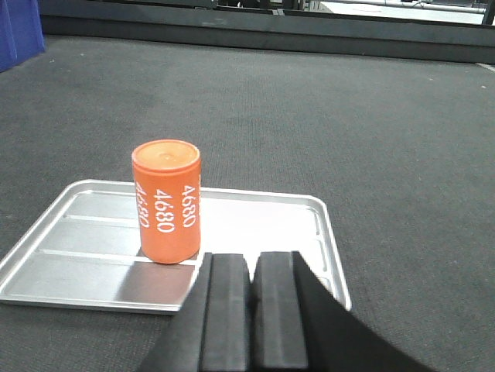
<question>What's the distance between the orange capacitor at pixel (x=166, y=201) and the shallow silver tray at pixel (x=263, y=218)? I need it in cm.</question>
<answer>11.0</answer>
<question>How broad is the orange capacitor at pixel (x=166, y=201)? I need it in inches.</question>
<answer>1.7</answer>
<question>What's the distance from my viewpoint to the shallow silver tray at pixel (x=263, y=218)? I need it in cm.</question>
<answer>34.0</answer>
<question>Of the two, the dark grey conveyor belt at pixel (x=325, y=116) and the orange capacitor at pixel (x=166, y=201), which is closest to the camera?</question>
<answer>orange capacitor</answer>
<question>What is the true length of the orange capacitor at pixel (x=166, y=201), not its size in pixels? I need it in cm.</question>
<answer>8.9</answer>
